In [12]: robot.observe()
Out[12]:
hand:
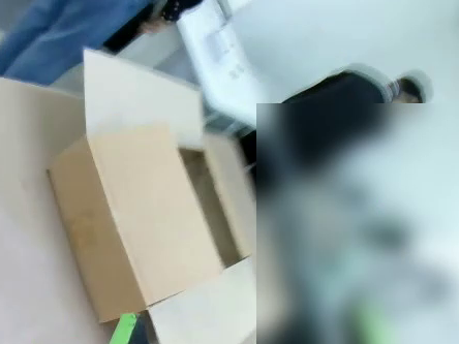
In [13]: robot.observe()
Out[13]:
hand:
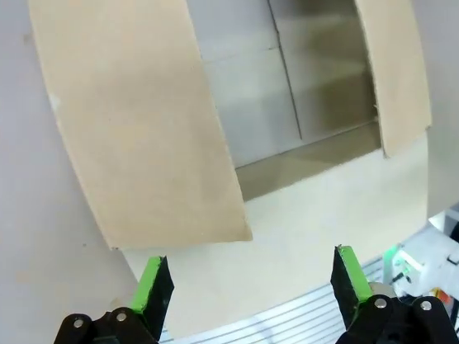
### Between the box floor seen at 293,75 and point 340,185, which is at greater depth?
the box floor seen at 293,75

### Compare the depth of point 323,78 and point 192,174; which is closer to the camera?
point 192,174

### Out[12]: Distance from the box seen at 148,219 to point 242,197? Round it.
61 centimetres

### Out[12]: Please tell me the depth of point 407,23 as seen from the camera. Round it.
277 centimetres

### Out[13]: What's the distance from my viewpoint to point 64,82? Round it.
18 centimetres

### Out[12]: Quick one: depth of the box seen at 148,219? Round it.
51 centimetres

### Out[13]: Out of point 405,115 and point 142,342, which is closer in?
point 142,342

